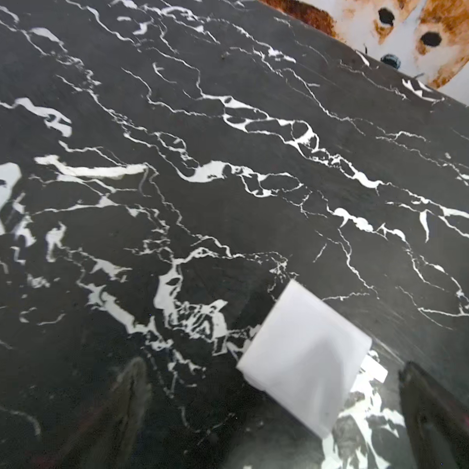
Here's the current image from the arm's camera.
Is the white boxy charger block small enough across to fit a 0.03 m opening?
No.

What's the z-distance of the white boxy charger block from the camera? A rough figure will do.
It's about 0.12 m away.

